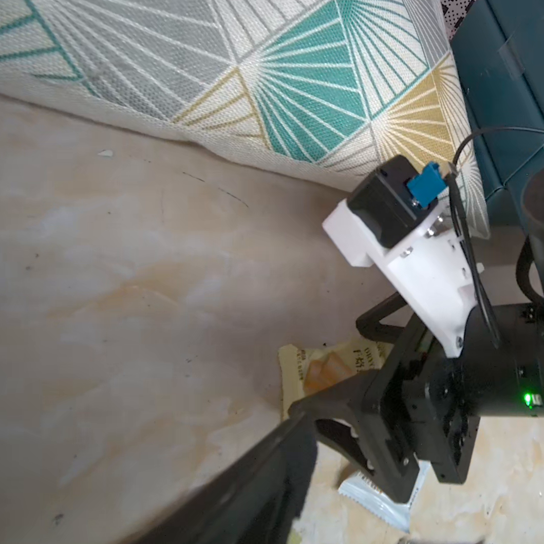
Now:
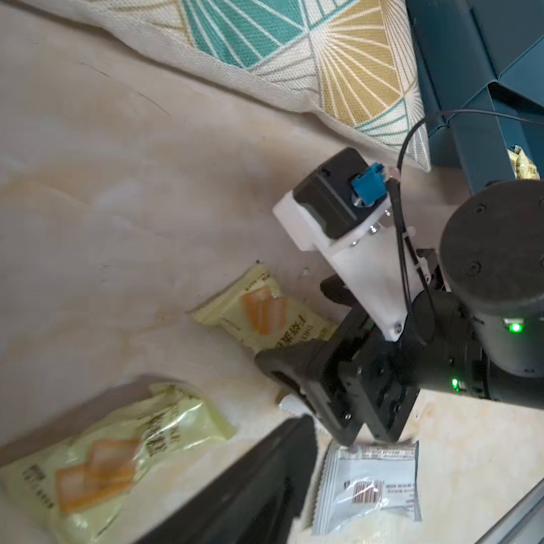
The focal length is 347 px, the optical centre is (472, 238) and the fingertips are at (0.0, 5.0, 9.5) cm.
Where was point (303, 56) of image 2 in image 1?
[366, 145]
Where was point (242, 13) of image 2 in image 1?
[311, 114]
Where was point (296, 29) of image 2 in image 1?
[358, 120]
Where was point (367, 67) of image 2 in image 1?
[425, 145]
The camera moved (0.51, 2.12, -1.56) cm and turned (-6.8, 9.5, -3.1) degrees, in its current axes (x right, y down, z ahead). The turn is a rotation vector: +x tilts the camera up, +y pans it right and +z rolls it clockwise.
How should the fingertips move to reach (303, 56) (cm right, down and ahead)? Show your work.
Same point in image 1: (366, 145)
Lens distortion: small, but non-square pixels can throw off triangulation
Estimated depth ≈ 23.7 cm
Right of the camera ≈ -11.5 cm
Down from the camera ≈ -11.7 cm
From the fingertips = (right, down, depth) − fingertips = (-11.5, -11.7, 23.7) − (0.0, 5.0, 9.5) = (-11.5, -16.7, 14.2) cm
Between the fingers? no
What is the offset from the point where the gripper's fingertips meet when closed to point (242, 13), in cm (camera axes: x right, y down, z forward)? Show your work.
Same point in image 1: (311, 114)
Lens distortion: small, but non-square pixels can throw off triangulation
Estimated depth ≈ 21.4 cm
Right of the camera ≈ -14.2 cm
Down from the camera ≈ -13.1 cm
From the fingertips = (right, down, depth) − fingertips = (-14.2, -13.1, 21.4) − (0.0, 5.0, 9.5) = (-14.2, -18.1, 11.9) cm
Between the fingers? no
